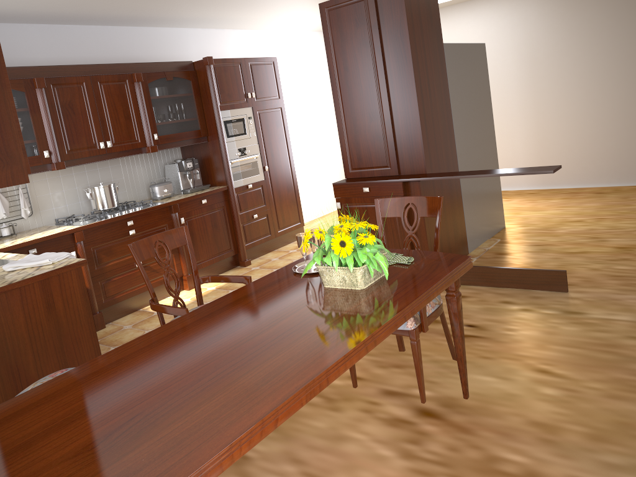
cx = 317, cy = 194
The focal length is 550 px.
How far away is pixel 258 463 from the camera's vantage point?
89.3 inches

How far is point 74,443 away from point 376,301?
92 cm

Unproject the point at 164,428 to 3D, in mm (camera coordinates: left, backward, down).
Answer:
(333, -1188, 506)

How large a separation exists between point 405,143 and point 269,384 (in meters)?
3.04

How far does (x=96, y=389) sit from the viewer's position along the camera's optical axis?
4.71 feet

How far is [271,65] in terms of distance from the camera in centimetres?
589

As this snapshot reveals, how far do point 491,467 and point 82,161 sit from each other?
3.62 meters

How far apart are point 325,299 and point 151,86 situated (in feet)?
11.8

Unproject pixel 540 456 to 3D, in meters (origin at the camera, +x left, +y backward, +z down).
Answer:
(-0.83, -2.04, 0.97)

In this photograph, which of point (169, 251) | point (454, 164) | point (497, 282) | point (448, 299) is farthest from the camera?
point (454, 164)

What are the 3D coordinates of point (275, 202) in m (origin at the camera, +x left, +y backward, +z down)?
(0.45, -5.86, 0.08)

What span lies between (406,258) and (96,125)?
3226mm

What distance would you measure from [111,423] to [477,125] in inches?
167

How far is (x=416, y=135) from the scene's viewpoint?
4060 millimetres

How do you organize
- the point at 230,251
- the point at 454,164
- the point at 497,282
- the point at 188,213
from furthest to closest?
1. the point at 230,251
2. the point at 188,213
3. the point at 454,164
4. the point at 497,282

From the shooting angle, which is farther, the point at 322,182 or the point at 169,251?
the point at 322,182

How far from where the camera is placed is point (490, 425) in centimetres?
227

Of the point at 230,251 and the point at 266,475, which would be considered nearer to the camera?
the point at 266,475

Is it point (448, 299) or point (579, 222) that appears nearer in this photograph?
point (448, 299)

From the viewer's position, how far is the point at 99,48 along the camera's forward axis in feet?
16.2

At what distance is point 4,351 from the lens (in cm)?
254

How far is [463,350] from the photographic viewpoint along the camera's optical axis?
6.84 feet

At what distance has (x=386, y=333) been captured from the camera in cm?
156
